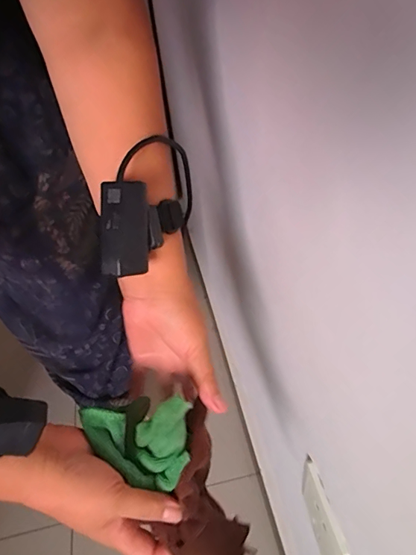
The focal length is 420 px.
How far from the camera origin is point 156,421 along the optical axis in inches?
12.93

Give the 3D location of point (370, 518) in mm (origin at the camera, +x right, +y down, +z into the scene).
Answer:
(216, 322, 556)

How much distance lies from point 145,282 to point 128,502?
166mm

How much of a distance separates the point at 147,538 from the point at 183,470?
0.063m

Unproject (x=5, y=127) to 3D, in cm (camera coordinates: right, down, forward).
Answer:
(-21.5, -15.8, 44.2)

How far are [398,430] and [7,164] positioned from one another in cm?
58.1

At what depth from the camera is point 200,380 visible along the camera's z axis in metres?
0.345

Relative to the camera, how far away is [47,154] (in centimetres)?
45.6

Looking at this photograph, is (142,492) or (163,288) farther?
(163,288)

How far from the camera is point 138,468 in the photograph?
329 millimetres

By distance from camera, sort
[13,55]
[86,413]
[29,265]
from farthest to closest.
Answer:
[29,265] → [13,55] → [86,413]

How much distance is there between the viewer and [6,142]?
17.68 inches

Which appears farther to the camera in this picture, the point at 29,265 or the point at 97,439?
the point at 29,265

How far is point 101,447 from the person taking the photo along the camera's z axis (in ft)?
1.072

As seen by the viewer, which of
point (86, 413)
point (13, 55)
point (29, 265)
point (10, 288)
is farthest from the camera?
point (10, 288)

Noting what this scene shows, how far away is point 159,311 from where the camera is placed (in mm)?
357

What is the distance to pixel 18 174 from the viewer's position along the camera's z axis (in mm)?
465

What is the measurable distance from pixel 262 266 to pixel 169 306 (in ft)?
0.468

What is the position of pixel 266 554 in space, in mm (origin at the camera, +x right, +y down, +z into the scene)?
(101, 477, 718)

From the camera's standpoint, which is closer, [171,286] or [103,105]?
[103,105]

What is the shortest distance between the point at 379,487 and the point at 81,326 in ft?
1.546

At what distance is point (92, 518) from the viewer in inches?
11.55

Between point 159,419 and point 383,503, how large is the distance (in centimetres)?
40.5
